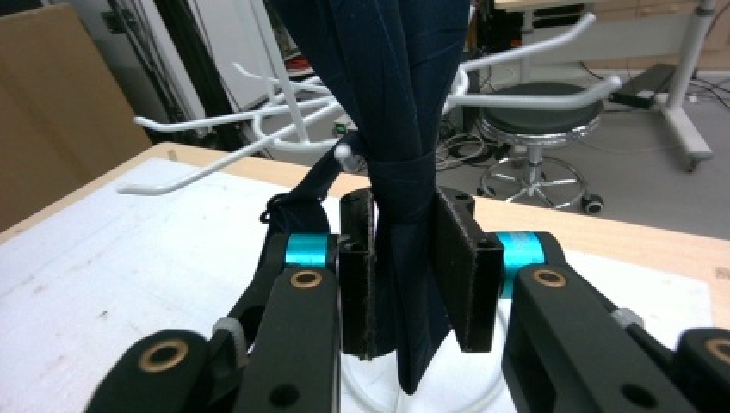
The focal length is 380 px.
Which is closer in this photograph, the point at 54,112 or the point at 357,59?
the point at 357,59

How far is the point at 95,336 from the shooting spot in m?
0.36

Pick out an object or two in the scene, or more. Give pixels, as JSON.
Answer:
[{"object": "navy bow tie", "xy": [405, 155]}]

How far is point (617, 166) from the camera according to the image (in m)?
1.48

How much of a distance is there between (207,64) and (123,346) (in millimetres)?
1231

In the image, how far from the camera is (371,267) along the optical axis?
81 mm

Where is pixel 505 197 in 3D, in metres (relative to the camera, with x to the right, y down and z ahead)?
(0.524, -0.033, 1.395)

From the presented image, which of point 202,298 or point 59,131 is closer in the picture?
point 202,298

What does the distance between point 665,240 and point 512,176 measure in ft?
3.77

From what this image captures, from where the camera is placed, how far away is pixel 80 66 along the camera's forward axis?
5.386ft

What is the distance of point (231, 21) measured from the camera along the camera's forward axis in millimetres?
2206

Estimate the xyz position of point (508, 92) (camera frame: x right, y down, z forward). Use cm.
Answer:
(45.0, -35.6, 116.7)

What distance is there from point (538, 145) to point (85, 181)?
190.9 cm

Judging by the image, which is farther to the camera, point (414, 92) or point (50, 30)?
point (50, 30)

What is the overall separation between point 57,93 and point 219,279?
1.76m

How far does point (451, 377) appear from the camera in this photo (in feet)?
0.88

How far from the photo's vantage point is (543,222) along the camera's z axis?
392 mm

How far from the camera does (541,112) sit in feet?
3.42
